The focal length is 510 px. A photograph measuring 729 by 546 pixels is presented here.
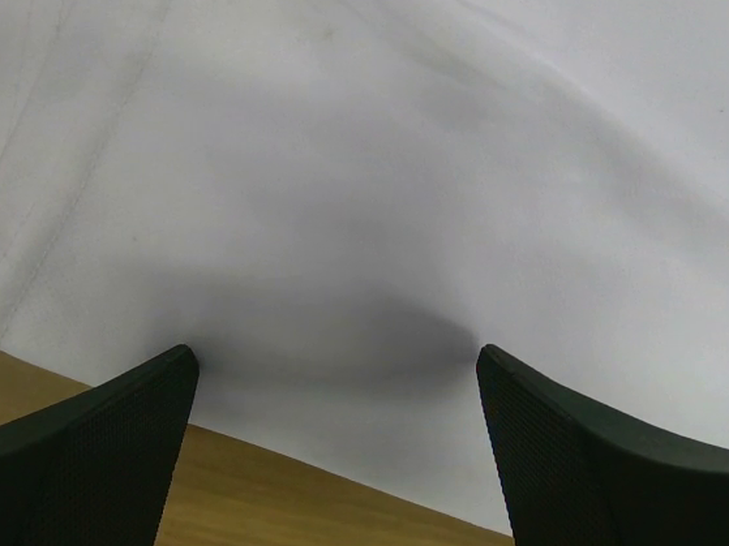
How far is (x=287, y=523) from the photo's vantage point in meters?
0.169

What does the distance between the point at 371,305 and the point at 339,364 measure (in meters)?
0.021

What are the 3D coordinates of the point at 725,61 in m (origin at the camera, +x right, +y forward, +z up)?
(0.097, 0.140, 0.057)

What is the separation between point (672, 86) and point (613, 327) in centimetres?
7.0

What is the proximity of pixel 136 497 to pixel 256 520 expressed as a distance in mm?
71

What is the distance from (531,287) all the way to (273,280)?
76 millimetres

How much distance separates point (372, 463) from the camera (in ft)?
0.542

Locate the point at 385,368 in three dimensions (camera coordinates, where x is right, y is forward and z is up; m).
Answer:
(0.006, 0.157, -0.029)

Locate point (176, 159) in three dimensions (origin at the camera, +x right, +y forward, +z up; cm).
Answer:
(-5.0, 13.7, 3.0)

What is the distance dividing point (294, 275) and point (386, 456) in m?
0.068

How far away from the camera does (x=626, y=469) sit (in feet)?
0.224

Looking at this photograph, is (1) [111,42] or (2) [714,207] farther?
(2) [714,207]

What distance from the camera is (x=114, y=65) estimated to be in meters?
0.130

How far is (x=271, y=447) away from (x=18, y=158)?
0.110m

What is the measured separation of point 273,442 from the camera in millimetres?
161

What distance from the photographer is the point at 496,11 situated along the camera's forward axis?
0.133 meters

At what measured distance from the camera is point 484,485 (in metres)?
0.170

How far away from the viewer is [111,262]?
143 millimetres

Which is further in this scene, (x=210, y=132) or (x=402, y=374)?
(x=402, y=374)

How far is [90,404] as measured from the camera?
0.318 feet
